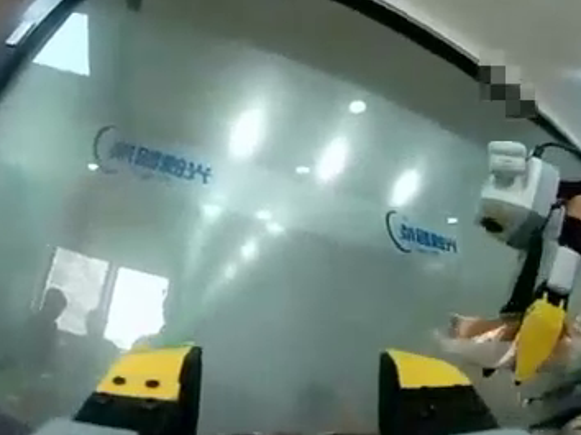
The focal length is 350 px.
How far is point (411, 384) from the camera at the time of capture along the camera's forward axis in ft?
0.28

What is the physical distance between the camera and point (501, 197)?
24.5 cm

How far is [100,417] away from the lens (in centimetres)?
6.4

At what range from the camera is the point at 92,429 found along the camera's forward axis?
5.8cm

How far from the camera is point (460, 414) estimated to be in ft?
0.23

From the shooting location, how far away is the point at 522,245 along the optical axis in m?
0.26

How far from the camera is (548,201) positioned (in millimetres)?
226
